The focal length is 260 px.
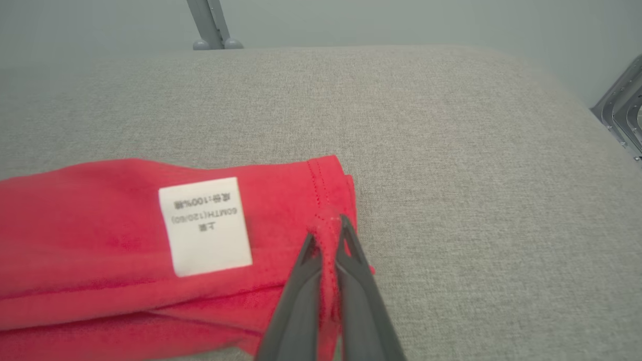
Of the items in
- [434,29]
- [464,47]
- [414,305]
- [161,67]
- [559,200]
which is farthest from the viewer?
[434,29]

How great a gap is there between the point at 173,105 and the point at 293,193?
151 mm

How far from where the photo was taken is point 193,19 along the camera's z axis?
0.550m

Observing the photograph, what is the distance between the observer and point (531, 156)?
7.03 inches

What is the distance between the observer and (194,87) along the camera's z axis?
0.765 feet

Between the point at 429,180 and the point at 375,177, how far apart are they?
0.114ft

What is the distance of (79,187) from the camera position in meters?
0.133

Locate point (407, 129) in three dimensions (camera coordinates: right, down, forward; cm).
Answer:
(6.4, -3.8, 19.2)

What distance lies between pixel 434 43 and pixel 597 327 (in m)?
0.587

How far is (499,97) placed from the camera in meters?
0.223

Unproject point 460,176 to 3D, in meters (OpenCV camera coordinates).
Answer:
(0.091, -0.003, 0.165)

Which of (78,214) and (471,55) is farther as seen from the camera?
(471,55)

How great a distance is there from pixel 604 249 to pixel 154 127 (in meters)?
0.303

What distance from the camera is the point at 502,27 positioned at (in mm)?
520

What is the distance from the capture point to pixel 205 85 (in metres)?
0.236

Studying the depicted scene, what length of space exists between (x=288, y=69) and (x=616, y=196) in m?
0.274

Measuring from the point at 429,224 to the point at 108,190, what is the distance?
0.172 meters

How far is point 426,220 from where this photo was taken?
0.471ft

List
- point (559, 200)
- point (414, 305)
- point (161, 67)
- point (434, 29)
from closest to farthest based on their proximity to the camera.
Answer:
point (414, 305) < point (559, 200) < point (161, 67) < point (434, 29)

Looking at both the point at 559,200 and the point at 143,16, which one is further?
the point at 143,16

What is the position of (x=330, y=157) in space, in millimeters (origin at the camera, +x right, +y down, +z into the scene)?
(5, -13, 148)

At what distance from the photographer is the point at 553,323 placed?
0.364 feet

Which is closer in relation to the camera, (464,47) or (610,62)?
(464,47)
